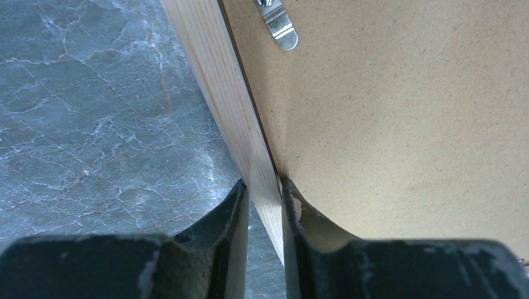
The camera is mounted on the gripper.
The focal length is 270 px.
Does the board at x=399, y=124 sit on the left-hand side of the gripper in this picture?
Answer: No.
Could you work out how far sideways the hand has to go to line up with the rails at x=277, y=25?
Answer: Right by 0.6 cm.
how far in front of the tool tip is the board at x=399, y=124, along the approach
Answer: 1.6 cm.
